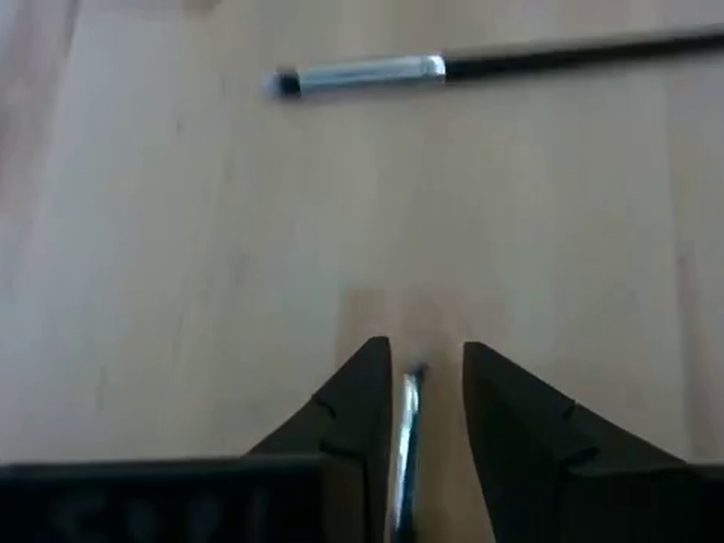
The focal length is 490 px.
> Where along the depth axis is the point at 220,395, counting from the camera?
~12.4 centimeters.
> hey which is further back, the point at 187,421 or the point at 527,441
The point at 187,421.
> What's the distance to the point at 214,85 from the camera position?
~14.4 centimeters.
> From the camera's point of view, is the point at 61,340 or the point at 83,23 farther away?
The point at 83,23.
